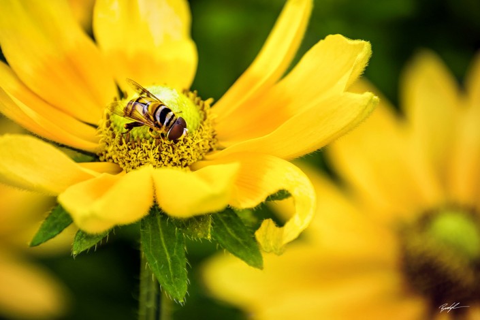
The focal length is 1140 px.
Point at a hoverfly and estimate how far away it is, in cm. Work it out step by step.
Pixel: (150, 114)
Edge pixels: (116, 101), (186, 133)
Apparent span = sqrt((186 - 116)**2 + (133 - 101)**2) = 77 px
Real span ~ 1.0 cm
Distance = focal length * real span / apparent span = 1140 * 1.0 / 77 = 14.8 cm
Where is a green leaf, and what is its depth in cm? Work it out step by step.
Pixel: (165, 252)
Edge pixels: (152, 207), (180, 301)
Apparent span = sqrt((180 - 152)**2 + (301 - 207)**2) = 98 px
Real span ~ 1.2 cm
Distance = focal length * real span / apparent span = 1140 * 1.2 / 98 = 14.0 cm
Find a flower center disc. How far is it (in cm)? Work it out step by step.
Pixel: (159, 144)
Edge pixels: (101, 147), (211, 122)
Apparent span = sqrt((211 - 101)**2 + (147 - 122)**2) = 113 px
Real span ~ 1.5 cm
Distance = focal length * real span / apparent span = 1140 * 1.5 / 113 = 15.1 cm
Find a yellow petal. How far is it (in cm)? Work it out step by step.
Pixel: (310, 128)
Edge pixels: (210, 158), (376, 101)
Apparent span = sqrt((376 - 210)**2 + (158 - 101)**2) = 176 px
Real span ~ 2.1 cm
Distance = focal length * real span / apparent span = 1140 * 2.1 / 176 = 13.6 cm
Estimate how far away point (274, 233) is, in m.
0.14
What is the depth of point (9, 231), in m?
0.20
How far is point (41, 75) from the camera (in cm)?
15.6
